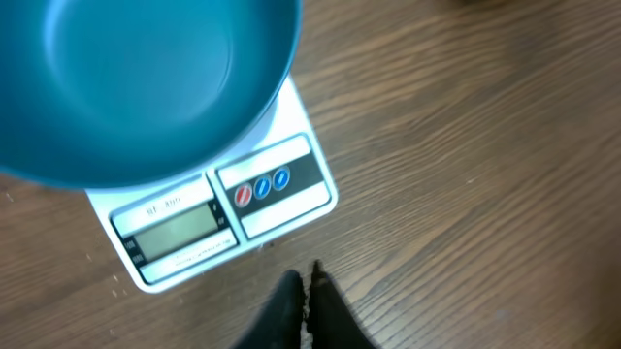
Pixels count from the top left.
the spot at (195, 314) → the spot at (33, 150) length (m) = 0.15
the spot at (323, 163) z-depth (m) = 0.23
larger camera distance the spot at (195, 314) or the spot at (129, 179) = spot at (195, 314)
